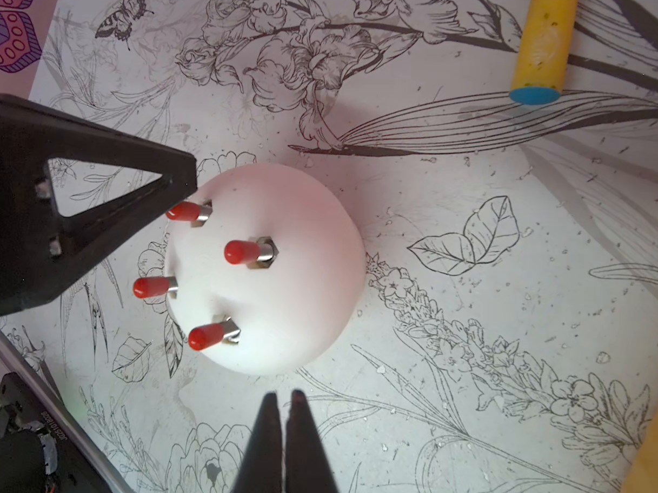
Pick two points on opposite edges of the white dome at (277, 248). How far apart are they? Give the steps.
Actual size ≈ 10.4 cm
Opposite edges: (189, 344), (331, 191)
Size in the image = √((331 − 189)² + (344 − 191)²) = 209 px
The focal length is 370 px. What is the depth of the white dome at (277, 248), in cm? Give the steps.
Depth = focal length × actual size / size in the image = 370 × 10.4 / 209 = 18.4 cm
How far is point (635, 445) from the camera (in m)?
0.189
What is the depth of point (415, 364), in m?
0.240
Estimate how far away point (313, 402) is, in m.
0.269
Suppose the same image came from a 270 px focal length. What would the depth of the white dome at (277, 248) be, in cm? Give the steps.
Depth = focal length × actual size / size in the image = 270 × 10.4 / 209 = 13.4 cm
